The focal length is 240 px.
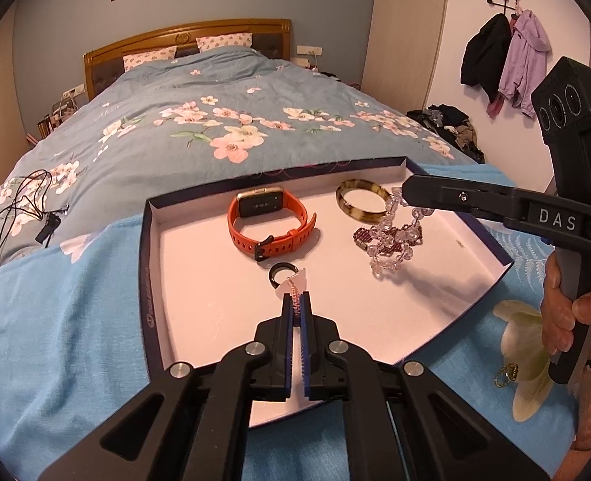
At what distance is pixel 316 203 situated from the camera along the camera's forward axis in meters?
0.237

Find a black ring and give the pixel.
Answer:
[282,273]

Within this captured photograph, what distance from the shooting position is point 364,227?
0.220m

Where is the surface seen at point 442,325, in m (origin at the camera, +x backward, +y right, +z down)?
(-0.156, 0.114, 0.067)

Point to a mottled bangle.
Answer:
(364, 204)

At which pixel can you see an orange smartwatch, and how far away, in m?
(270, 224), 0.212 m

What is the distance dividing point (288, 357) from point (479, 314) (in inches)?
7.39

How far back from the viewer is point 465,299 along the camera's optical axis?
172mm

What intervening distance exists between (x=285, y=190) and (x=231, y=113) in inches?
21.46

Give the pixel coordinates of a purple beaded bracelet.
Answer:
(386, 238)

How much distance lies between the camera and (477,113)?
1142 mm

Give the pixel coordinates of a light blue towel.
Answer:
[67,319]

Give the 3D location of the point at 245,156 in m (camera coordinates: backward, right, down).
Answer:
(-0.406, -0.089, -0.147)

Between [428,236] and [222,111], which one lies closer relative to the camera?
[428,236]

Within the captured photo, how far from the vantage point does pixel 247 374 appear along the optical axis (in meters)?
0.066

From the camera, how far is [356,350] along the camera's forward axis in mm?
76

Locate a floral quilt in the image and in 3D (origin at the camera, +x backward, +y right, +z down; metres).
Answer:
[213, 125], at (-0.459, -0.177, -0.245)

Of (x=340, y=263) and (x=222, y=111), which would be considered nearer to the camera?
(x=340, y=263)

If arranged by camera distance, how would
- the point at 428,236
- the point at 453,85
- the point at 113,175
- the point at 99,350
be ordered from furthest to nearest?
the point at 453,85
the point at 113,175
the point at 428,236
the point at 99,350

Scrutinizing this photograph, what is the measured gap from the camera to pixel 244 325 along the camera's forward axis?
14.9 cm

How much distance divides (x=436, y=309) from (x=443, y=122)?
1630mm

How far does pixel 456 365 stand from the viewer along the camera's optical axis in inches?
5.22

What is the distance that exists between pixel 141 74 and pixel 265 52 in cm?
101.4
